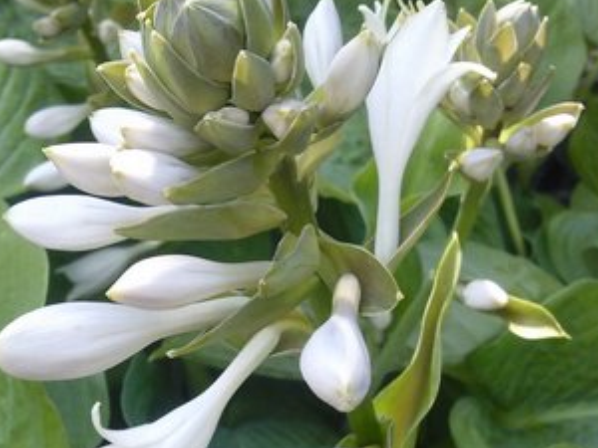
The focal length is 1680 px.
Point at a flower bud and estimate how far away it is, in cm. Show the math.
Position in the image: (182, 281)
Edge pixels: (108, 291), (270, 267)
Span in the image = √((270 − 108)² + (291 − 267)²) = 164 px
Real span ≈ 3.0 cm
Depth = focal length × real span ÷ span in the image = 1680 × 3.0 ÷ 164 = 30.7 cm
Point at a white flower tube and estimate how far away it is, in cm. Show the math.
Position in the image: (409, 104)
Edge pixels: (377, 255), (435, 0)
Span in the image = √((435 − 377)² + (255 − 0)²) = 262 px
Real span ≈ 5.4 cm
Depth = focal length × real span ÷ span in the image = 1680 × 5.4 ÷ 262 = 34.6 cm
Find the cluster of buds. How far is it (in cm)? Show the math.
Position in the image: (218, 92)
Edge pixels: (82, 188), (333, 8)
Span in the image = √((333 − 82)² + (188 − 8)²) = 309 px
Real span ≈ 5.6 cm
Depth = focal length × real span ÷ span in the image = 1680 × 5.6 ÷ 309 = 30.4 cm
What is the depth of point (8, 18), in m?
0.571
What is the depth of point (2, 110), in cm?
51.9
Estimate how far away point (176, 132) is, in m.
0.309
